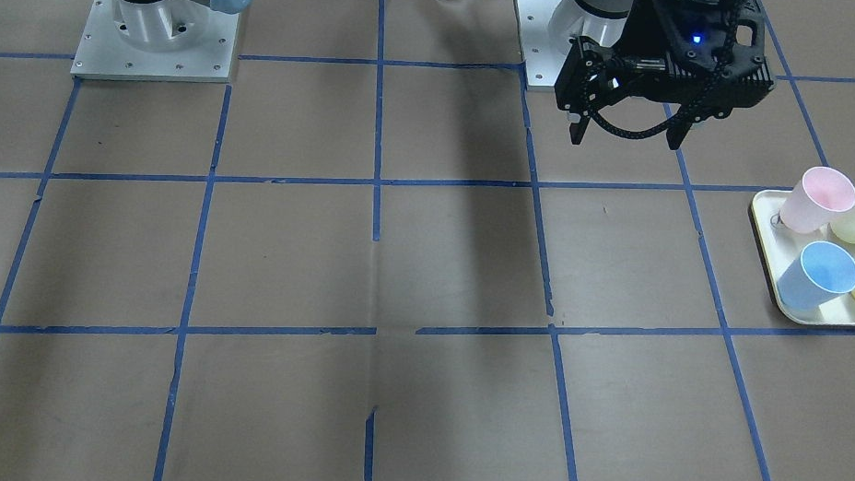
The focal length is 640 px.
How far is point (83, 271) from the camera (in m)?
0.872
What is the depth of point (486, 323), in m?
0.864
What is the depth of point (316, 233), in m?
0.922
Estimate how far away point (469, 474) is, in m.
0.766
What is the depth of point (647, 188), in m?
0.987
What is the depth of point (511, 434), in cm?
79.5
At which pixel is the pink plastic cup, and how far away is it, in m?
(821, 193), 0.942 m
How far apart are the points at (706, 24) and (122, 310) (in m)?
0.760
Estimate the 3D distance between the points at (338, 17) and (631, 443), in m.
0.840
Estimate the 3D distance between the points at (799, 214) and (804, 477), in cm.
36.3
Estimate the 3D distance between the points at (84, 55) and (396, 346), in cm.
71.6
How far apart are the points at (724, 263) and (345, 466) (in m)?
0.600
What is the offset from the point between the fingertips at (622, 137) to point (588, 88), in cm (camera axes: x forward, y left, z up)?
-3.9, 4.2, 3.7
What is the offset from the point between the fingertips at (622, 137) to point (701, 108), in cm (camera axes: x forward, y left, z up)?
-4.9, -5.3, 1.8
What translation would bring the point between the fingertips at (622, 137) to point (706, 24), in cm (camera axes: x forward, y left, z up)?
-16.2, -0.8, 5.3
